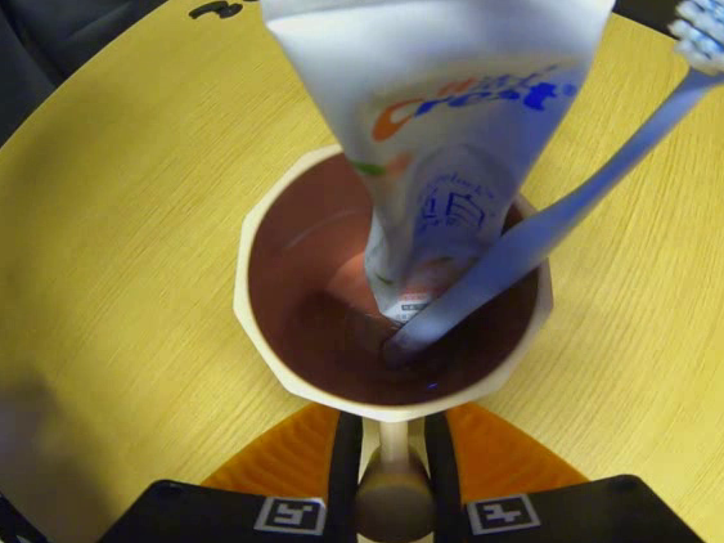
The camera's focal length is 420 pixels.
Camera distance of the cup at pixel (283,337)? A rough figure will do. 0.11 m
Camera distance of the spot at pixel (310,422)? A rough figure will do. 0.12 m
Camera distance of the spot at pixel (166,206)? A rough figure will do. 0.27 m
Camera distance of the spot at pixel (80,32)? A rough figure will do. 0.50 m
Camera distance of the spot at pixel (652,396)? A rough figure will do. 0.17 m
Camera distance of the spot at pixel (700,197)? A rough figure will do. 0.20 m
